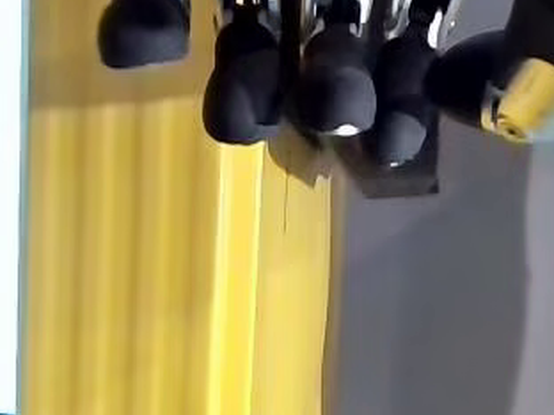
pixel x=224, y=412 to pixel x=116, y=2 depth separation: 56 millimetres
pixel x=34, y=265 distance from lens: 151 millimetres
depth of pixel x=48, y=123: 151 millimetres
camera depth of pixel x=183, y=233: 149 millimetres
